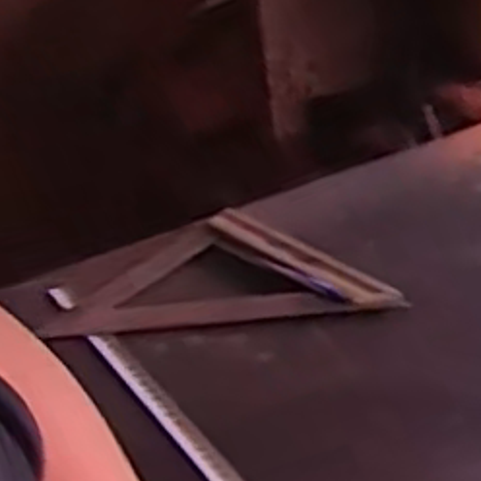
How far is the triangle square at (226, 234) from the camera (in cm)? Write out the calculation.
Endpoints: (36, 332), (406, 298)
True span ≈ 26.8 cm
Span in pixels = √((406 - 36)² + (332 - 298)²) = 372 px
Focal length ≈ 1150 px
Distance from the camera = focal length × true span / span in pixels = 1150 × 26.8 / 372 = 82.8 cm
